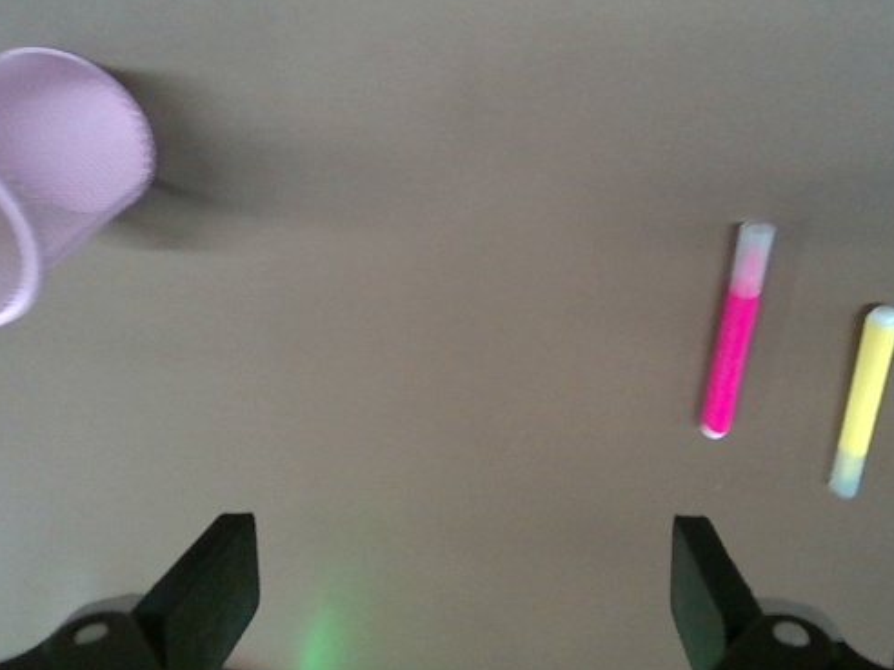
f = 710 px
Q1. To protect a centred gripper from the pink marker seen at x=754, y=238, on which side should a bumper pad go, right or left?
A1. Right

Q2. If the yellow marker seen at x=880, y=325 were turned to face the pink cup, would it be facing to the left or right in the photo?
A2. Left

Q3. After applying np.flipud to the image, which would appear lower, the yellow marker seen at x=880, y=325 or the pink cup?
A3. The pink cup

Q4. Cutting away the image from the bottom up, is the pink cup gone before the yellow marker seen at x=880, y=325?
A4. No

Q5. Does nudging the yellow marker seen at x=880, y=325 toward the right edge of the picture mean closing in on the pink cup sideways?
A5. No

